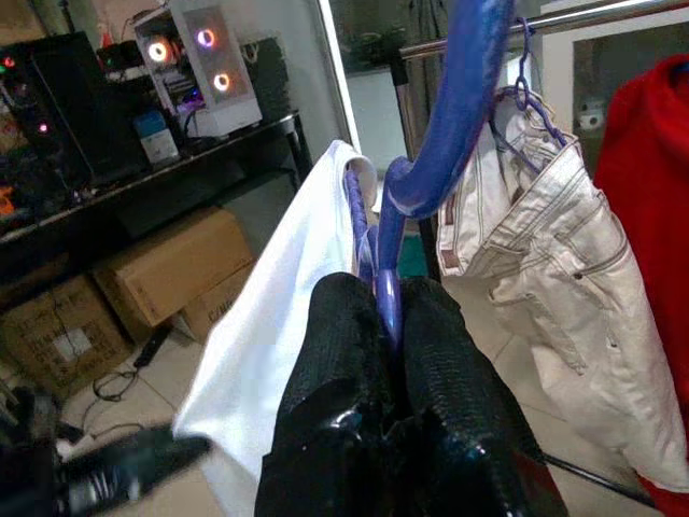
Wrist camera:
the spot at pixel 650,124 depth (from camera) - 491 millimetres
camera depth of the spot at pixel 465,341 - 71 millimetres
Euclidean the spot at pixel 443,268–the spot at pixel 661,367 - 301 millimetres
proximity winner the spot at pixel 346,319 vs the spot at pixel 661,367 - the spot at pixel 346,319
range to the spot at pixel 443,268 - 683 millimetres
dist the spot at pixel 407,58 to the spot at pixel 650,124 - 312 millimetres
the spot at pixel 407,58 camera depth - 608 millimetres
